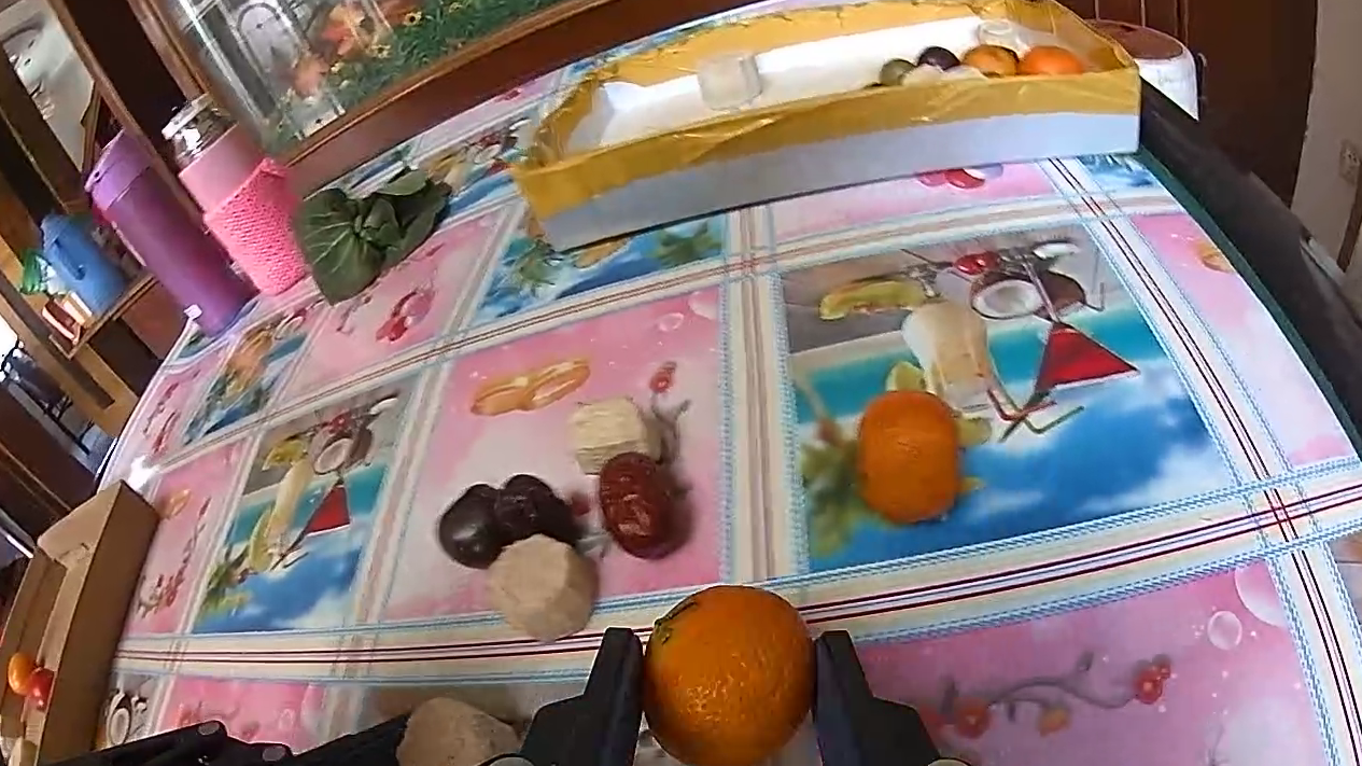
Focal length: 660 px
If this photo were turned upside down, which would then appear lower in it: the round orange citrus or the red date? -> the red date
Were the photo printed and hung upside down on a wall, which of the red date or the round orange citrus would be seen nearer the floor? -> the red date
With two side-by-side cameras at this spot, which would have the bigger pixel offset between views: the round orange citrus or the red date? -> the round orange citrus
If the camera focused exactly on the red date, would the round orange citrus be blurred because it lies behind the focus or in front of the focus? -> in front of the focus
